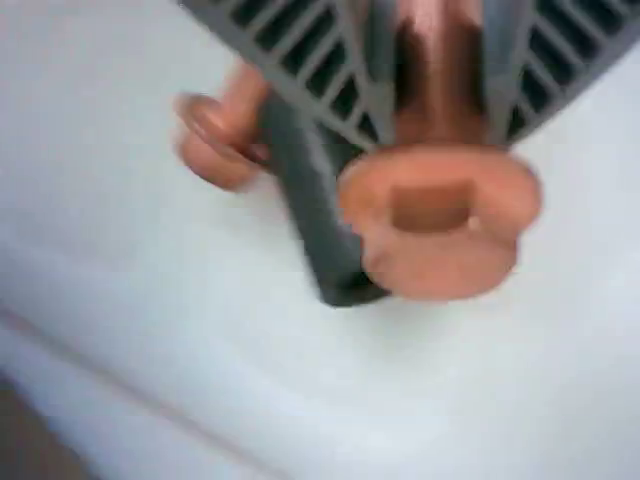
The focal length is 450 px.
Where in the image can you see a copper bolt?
[435,214]

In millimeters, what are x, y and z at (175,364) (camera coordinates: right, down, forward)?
(-55, 47, 172)

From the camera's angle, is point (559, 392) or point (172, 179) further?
point (559, 392)

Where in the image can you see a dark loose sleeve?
(315, 221)

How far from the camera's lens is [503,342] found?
0.697 ft

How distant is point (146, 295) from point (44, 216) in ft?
0.14

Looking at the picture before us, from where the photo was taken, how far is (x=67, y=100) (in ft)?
0.47

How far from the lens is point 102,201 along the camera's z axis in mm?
154

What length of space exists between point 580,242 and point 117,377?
0.21m

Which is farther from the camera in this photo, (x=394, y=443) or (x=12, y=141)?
(x=394, y=443)

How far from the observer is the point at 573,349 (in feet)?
0.74

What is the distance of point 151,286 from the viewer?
0.538 ft

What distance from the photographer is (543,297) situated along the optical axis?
213 millimetres

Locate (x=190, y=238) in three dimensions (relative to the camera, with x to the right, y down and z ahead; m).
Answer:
(-0.047, -0.001, 0.164)

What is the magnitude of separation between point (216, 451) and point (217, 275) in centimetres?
7.4

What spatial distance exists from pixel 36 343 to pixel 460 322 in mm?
168

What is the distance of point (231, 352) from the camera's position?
177mm

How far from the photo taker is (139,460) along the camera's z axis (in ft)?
0.58
